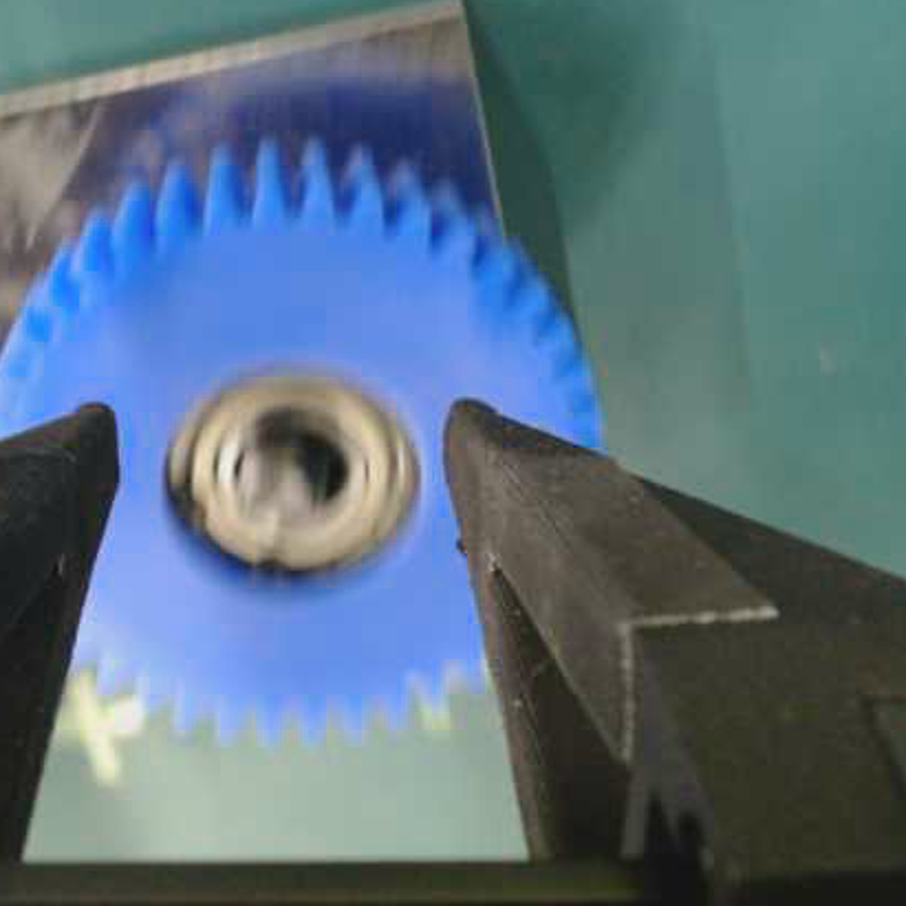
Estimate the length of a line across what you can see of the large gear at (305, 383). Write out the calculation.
Physical size ≈ 9.2 cm
Opposite edges: (147, 700), (413, 170)
Size in the image = √((413 - 147)² + (700 - 170)²) = 593 px
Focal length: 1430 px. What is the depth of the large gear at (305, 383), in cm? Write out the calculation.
Depth = focal length × physical size / size in the image = 1430 × 9.2 / 593 = 22.2 cm
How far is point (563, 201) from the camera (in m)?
0.249
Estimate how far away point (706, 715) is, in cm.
8.1
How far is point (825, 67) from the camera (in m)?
0.236
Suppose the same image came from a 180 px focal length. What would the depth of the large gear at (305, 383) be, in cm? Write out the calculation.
Depth = focal length × physical size / size in the image = 180 × 9.2 / 593 = 2.8 cm
